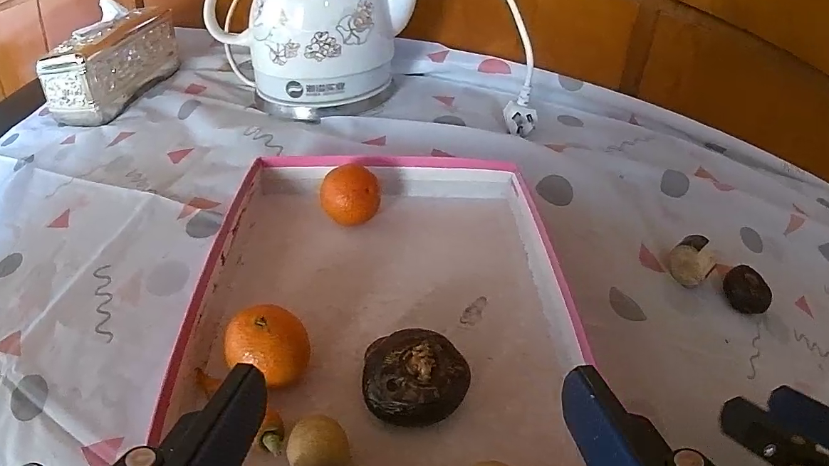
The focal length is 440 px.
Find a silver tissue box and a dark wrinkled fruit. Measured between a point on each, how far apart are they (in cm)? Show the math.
Silver tissue box: at (90, 77), depth ~ 35.7 cm
Dark wrinkled fruit: at (414, 379), depth ~ 17.7 cm
Gap in the image plane ~ 43.1 cm
Depth gap = 35.7 - 17.7 = 18.0 cm
Total distance = sqrt(gap in the image plane**2 + depth gap**2) = sqrt(43.1**2 + 18.0**2) = 46.7 cm
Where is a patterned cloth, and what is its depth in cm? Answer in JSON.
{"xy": [78, 331], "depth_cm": 20.2}
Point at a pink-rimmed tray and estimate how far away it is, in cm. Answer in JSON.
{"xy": [454, 257], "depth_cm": 26.7}
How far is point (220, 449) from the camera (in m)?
0.079
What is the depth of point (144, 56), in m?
0.426
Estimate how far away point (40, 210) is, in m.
0.281
